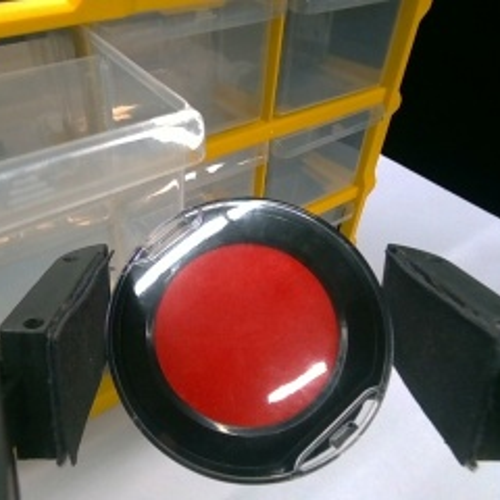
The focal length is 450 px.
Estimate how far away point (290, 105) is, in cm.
31.7
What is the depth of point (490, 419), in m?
0.070
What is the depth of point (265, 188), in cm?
35.4
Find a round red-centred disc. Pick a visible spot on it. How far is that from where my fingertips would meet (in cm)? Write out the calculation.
Where the fingertips would meet: at (236, 280), depth ~ 11.4 cm
Round red-centred disc: at (248, 334), depth ~ 8.3 cm
Ahead = object depth - fingertip depth = 8.3 - 11.4 = -3.1 cm
Right of the fingertips ~ 0.0 cm
Down from the fingertips ~ 0.8 cm
Total distance = sqrt(ahead**2 + right**2 + down**2) = sqrt((-3.1)**2 + 0.0**2 + 0.8**2) = 3.2 cm
